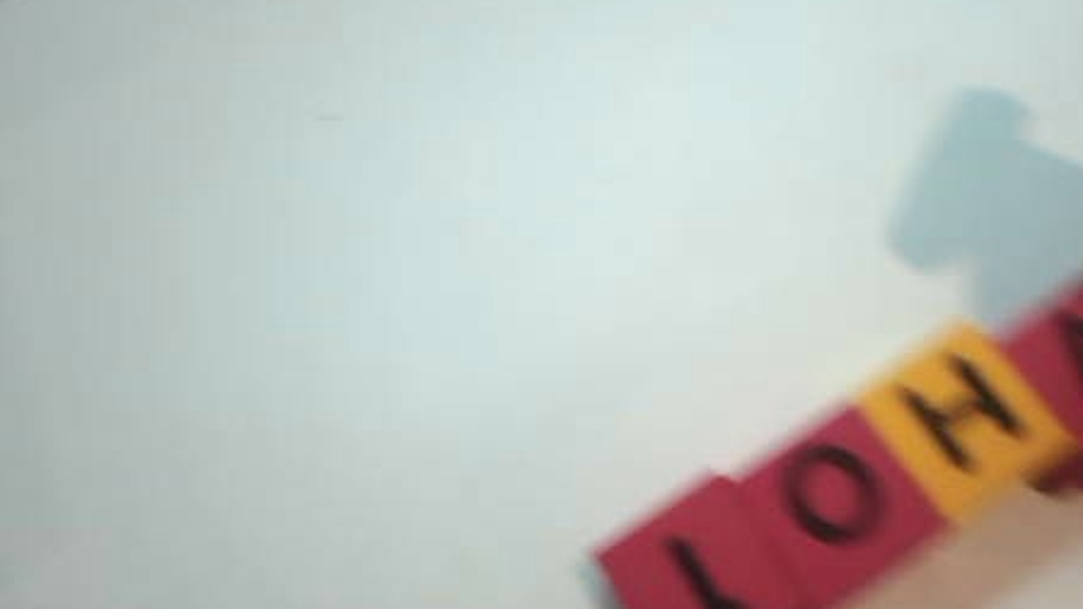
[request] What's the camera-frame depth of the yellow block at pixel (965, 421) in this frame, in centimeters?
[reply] 36.2
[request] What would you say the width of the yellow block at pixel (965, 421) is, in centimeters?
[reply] 5.0
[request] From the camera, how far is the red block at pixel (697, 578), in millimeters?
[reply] 353
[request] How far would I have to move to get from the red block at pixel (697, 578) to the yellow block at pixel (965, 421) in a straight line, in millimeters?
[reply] 102
